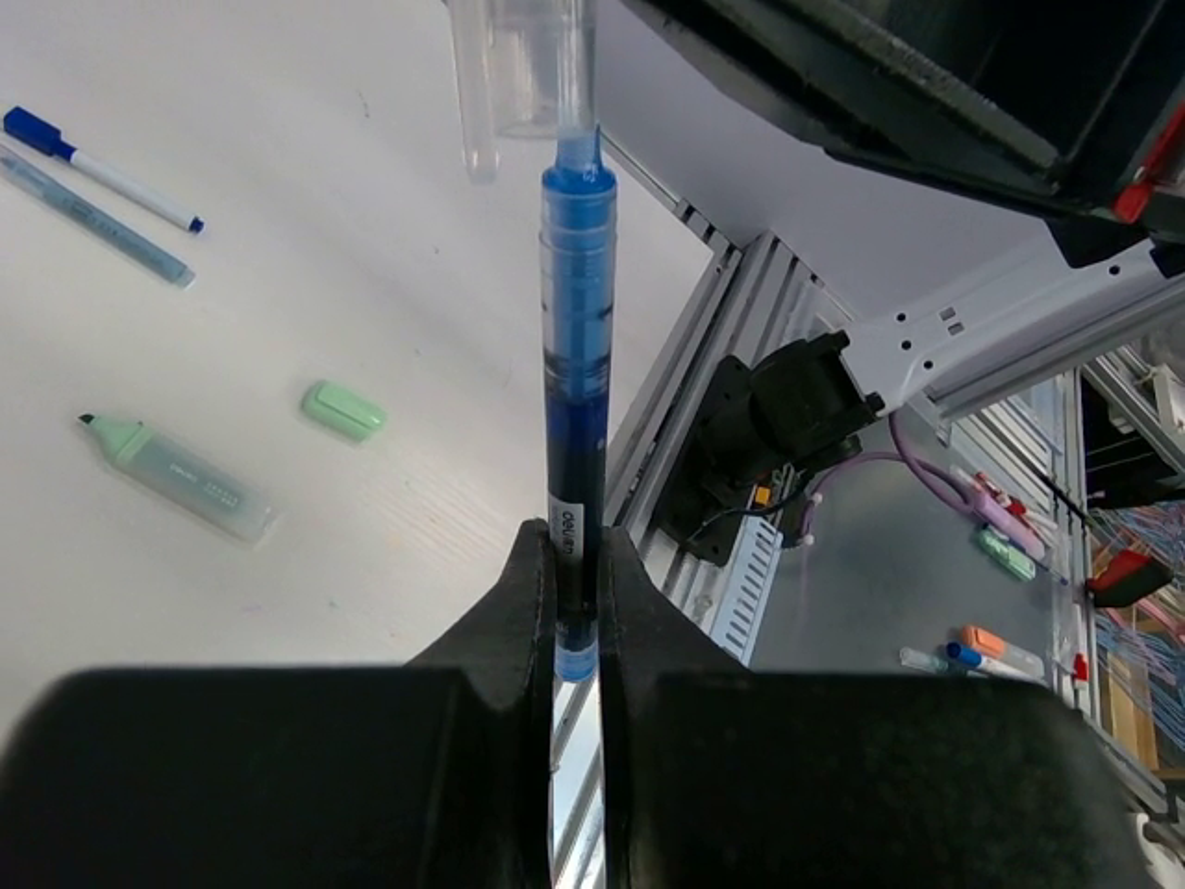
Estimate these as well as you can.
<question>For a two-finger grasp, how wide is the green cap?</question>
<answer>about 26 mm</answer>
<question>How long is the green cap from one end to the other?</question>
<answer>about 46 mm</answer>
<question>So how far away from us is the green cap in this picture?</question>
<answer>about 419 mm</answer>
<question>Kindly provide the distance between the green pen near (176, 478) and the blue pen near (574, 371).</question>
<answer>about 336 mm</answer>
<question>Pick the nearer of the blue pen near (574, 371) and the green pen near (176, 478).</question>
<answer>the blue pen</answer>
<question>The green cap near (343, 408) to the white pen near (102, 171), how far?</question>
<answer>about 190 mm</answer>
